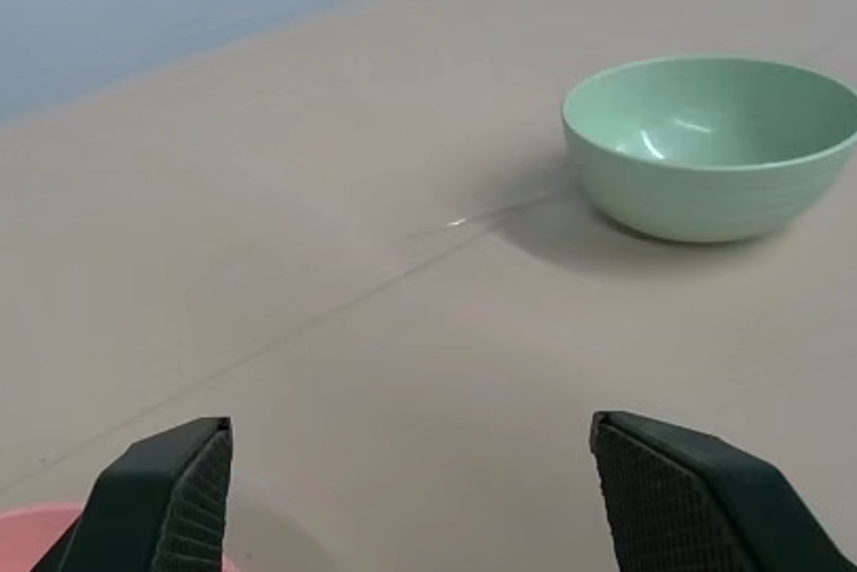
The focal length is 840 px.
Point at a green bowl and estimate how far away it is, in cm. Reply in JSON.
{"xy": [714, 145], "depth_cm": 42.6}
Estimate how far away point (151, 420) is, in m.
0.351
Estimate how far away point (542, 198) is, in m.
0.443
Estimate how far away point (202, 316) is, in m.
0.406
